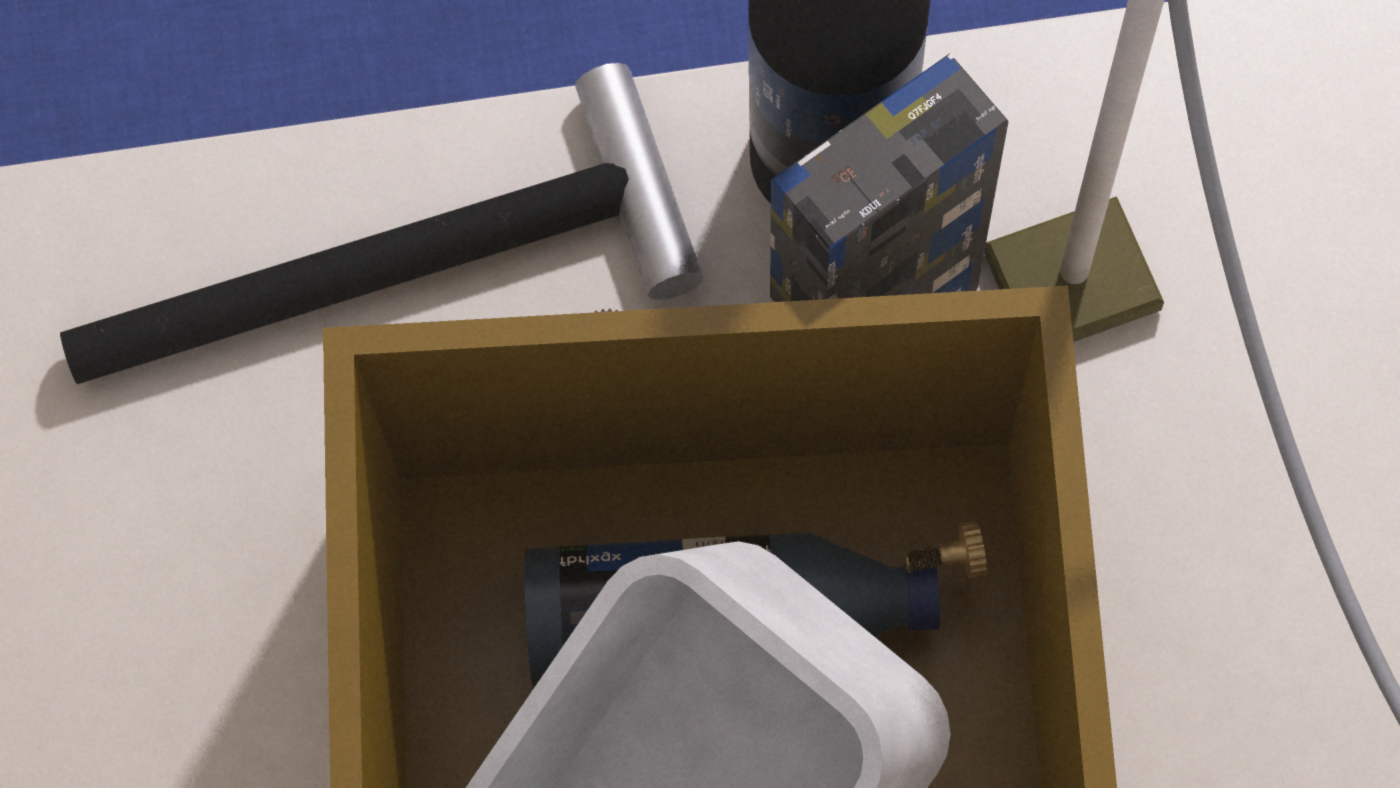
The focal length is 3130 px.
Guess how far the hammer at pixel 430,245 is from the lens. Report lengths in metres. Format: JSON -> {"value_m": 1.43}
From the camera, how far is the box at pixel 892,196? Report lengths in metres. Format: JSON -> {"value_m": 1.25}
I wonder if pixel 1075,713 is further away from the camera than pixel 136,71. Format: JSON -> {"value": false}
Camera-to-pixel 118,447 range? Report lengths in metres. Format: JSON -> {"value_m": 1.42}
